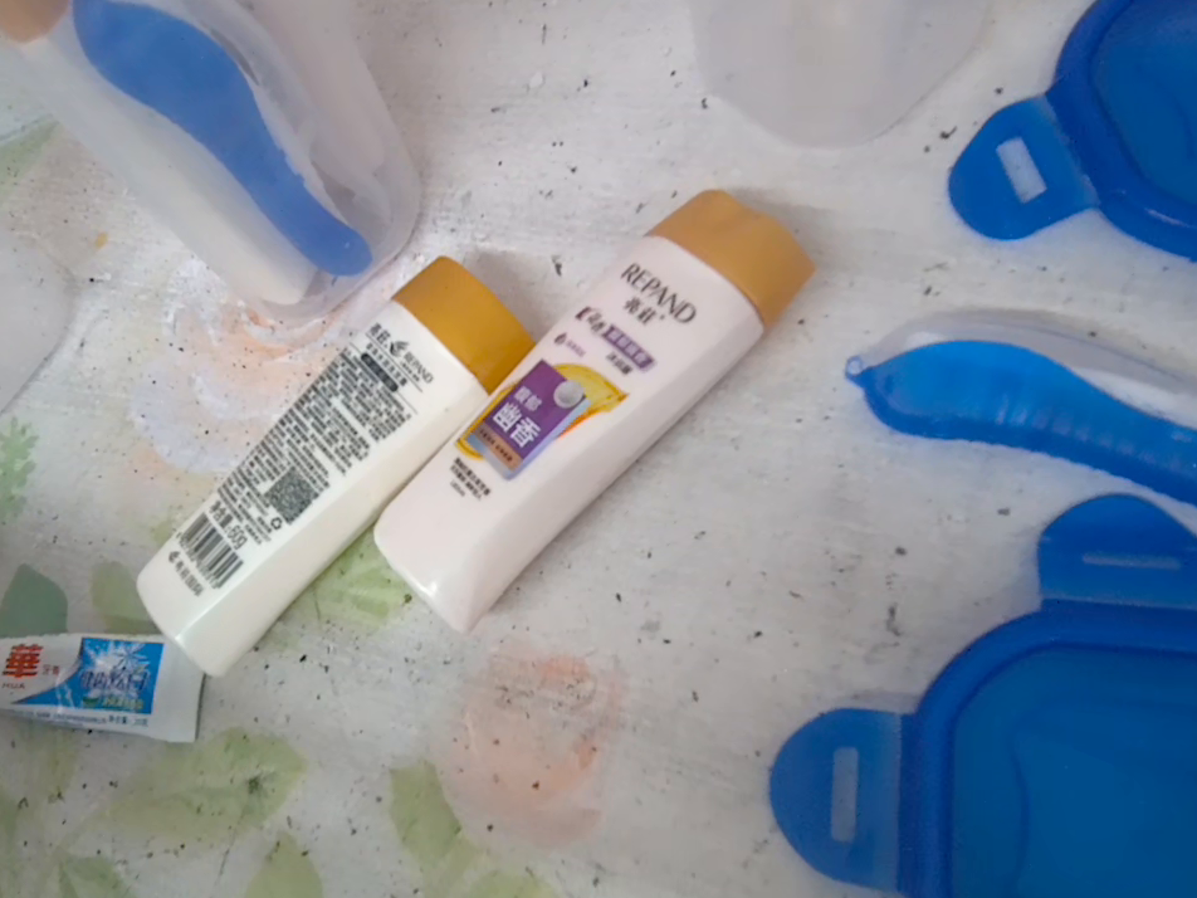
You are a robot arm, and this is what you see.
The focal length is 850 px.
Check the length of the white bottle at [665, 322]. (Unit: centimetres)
11.8
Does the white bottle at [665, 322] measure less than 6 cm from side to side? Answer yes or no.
yes
